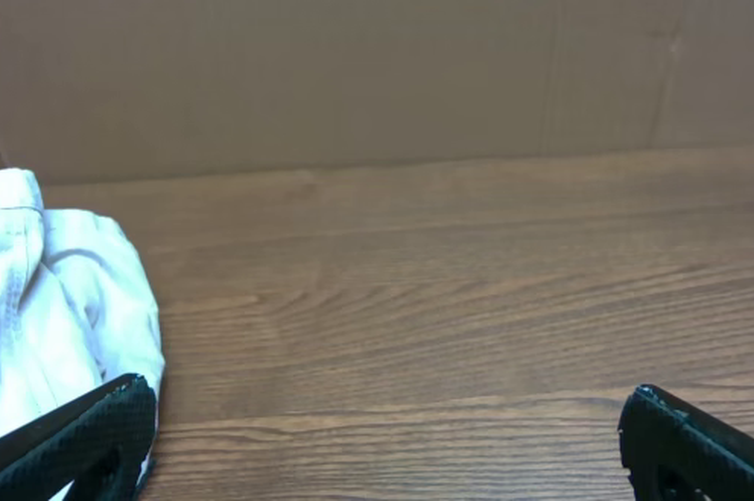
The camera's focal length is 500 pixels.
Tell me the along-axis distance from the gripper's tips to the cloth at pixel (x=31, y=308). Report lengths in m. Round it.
0.16 m
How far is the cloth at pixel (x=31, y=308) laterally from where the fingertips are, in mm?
left: 211 mm
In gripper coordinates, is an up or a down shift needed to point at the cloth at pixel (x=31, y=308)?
down
